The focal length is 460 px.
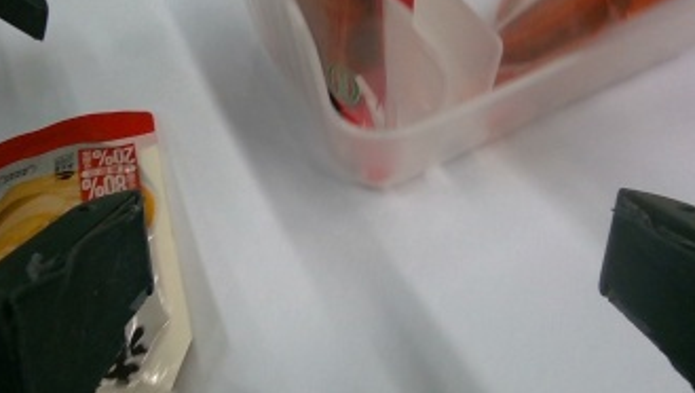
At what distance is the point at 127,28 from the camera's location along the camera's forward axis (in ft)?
0.830

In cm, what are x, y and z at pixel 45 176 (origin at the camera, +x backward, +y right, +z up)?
(-18.8, -12.7, 0.8)

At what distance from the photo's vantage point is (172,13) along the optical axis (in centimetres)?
25.8

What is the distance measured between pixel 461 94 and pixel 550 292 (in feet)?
0.268

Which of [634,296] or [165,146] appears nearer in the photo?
[634,296]

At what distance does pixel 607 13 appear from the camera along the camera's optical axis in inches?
6.34

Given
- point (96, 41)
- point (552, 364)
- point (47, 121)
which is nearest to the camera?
point (552, 364)

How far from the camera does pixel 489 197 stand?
0.196 metres

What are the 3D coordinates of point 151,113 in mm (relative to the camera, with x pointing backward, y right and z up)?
(-220, -96, 41)

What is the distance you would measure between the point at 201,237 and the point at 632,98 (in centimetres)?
20.8

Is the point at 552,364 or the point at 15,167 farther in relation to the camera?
the point at 15,167

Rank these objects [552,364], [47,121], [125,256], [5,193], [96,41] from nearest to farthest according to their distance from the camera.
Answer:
[125,256]
[552,364]
[5,193]
[47,121]
[96,41]

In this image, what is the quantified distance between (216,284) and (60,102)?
0.440 ft

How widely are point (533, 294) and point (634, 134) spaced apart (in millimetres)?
94

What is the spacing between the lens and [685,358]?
0.072 meters

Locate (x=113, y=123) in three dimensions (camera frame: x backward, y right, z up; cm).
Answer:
(-21.3, -11.2, 3.5)

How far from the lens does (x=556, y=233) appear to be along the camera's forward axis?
0.614ft

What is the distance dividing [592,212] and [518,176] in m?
0.032

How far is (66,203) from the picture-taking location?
0.182m

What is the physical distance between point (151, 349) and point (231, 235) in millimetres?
53

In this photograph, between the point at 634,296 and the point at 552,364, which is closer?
the point at 634,296

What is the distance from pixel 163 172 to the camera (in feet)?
0.667

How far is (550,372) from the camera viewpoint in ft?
0.535
